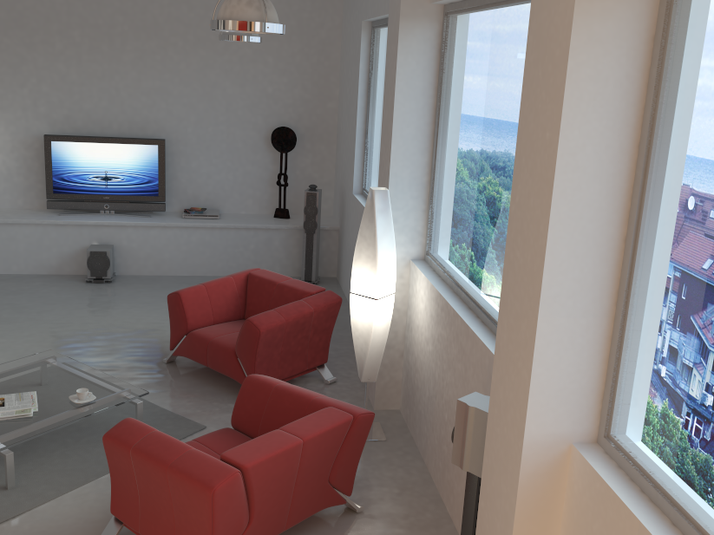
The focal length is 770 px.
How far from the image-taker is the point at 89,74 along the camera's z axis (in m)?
8.99

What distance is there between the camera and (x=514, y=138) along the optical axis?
397 centimetres

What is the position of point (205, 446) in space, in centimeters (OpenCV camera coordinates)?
(-87, 103, 446)

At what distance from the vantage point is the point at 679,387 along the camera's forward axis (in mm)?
2507

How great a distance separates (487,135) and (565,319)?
5.94 feet

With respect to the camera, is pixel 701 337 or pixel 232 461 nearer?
pixel 701 337

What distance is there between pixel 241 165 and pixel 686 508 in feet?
25.5

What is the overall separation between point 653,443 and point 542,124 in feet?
3.90

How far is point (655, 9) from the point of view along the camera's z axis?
259cm

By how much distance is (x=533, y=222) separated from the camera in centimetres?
287

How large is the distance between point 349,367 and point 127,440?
3.00 meters

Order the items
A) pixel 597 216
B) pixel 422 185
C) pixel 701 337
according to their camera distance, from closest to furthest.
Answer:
pixel 701 337, pixel 597 216, pixel 422 185

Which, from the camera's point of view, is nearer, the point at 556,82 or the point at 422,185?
the point at 556,82

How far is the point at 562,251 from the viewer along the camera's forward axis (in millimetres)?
2775

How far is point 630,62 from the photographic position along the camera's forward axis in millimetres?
2628

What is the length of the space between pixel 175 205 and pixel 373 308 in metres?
5.07

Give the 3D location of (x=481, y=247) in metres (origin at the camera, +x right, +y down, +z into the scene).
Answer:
(0.72, -0.12, 4.48)

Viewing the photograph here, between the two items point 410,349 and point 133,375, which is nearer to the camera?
point 410,349

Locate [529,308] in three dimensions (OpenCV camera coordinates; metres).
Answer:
(0.65, 0.15, 2.91)

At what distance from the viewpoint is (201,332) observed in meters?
6.24

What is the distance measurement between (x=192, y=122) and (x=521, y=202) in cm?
702

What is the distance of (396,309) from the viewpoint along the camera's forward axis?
5.75 meters

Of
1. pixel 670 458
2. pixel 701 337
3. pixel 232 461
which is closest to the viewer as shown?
pixel 701 337
